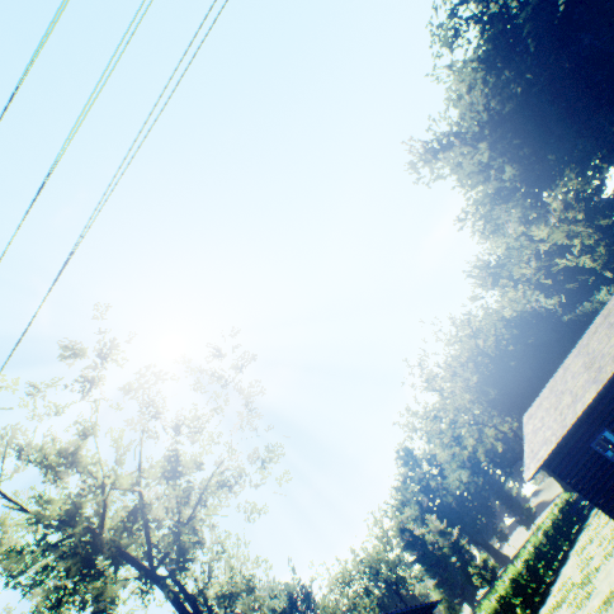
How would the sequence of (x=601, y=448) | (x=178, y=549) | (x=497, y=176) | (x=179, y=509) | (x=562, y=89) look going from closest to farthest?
(x=178, y=549) → (x=179, y=509) → (x=601, y=448) → (x=562, y=89) → (x=497, y=176)

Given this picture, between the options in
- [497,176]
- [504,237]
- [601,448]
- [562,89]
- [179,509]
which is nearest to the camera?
[179,509]

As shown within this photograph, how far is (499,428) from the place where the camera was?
64711mm

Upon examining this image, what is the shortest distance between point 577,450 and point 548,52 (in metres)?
32.1

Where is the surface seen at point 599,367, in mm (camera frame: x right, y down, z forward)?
(12419, 2510, 17129)

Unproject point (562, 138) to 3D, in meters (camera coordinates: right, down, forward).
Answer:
(22.93, -15.15, 35.66)

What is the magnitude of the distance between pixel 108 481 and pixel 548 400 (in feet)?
72.8

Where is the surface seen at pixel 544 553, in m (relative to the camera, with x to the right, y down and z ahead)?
(19.35, 19.94, 33.28)

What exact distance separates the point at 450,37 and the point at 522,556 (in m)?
45.9

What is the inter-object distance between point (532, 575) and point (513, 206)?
97.8 ft

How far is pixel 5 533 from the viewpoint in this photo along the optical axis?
1731cm

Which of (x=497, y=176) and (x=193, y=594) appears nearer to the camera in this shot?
(x=193, y=594)

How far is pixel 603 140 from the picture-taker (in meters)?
36.8

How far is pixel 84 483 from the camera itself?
19.9 m

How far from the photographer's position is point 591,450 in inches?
679

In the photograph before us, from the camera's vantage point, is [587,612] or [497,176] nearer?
[587,612]

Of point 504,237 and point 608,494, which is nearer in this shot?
point 608,494

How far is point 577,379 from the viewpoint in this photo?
18714 millimetres

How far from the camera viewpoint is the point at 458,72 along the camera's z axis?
128 ft

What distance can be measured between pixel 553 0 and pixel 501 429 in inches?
2221

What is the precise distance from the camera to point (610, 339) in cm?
1765

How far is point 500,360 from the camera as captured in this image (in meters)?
40.3

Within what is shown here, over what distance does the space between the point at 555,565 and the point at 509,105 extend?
40023 mm
